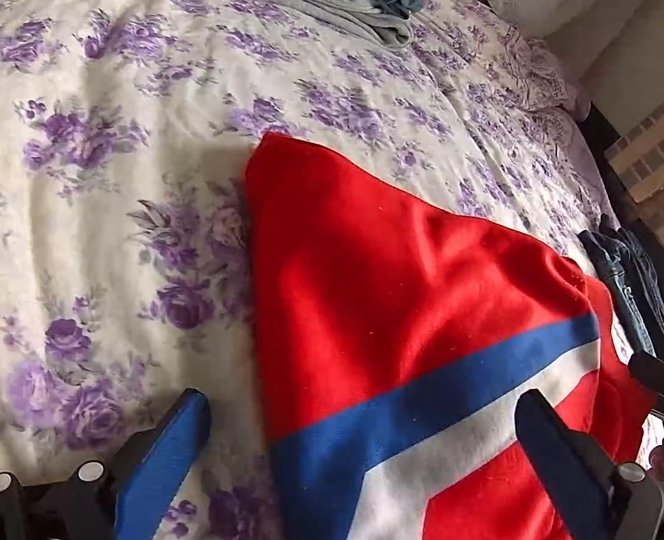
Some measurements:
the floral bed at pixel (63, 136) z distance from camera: 0.12 m
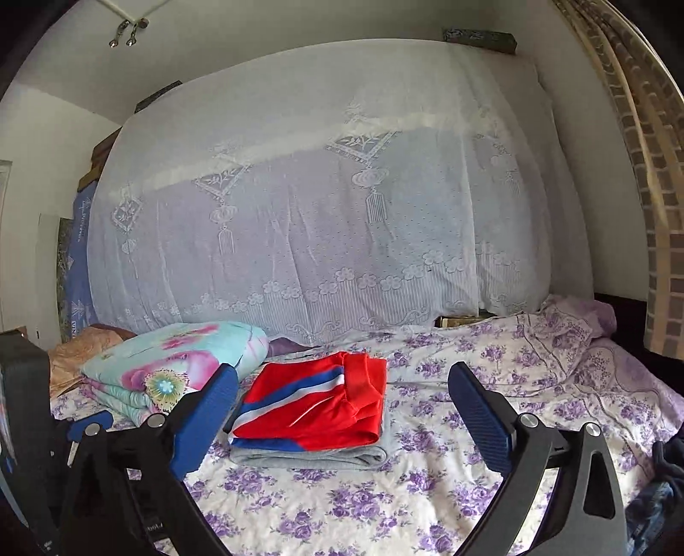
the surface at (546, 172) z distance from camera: 0.56 m
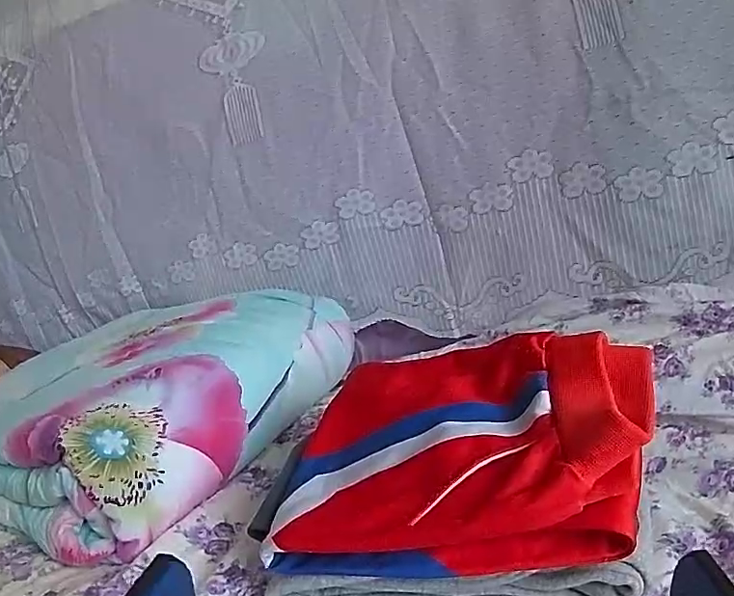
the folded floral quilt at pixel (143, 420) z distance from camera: 0.46 m
